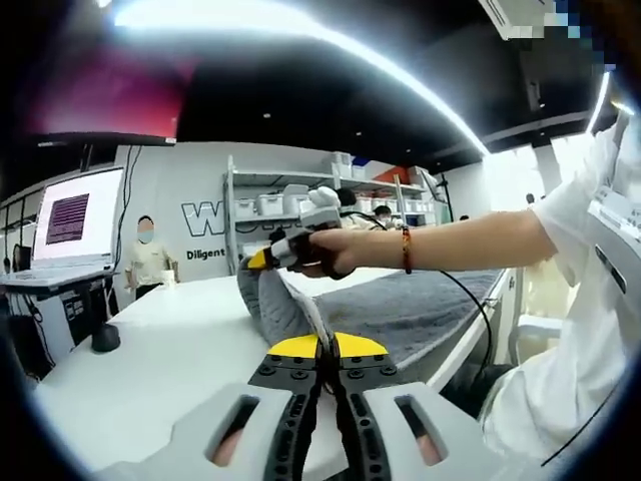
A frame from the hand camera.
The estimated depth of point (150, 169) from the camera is 197.9 cm.
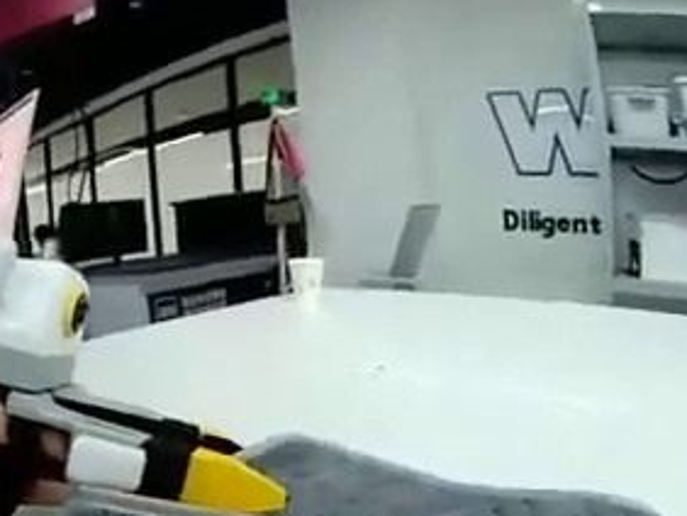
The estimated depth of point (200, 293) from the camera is 249.2 cm.
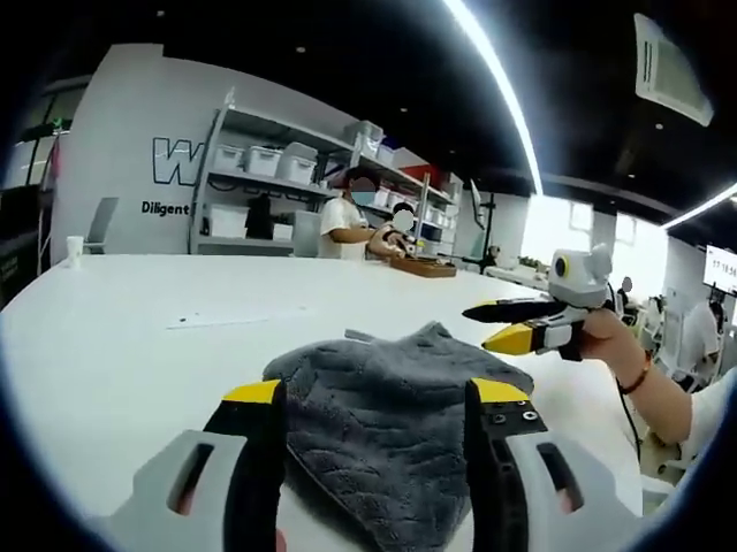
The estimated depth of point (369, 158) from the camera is 263.3 cm.
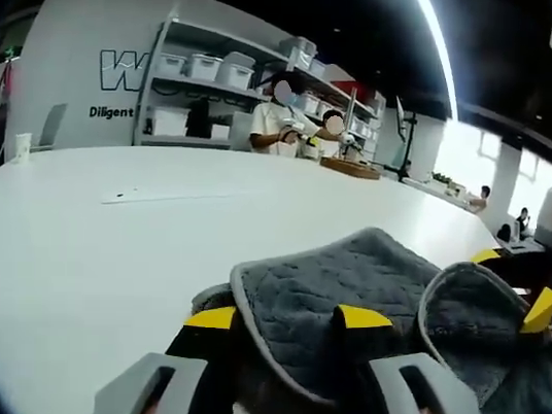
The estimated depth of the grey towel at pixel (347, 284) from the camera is 15.9 cm.
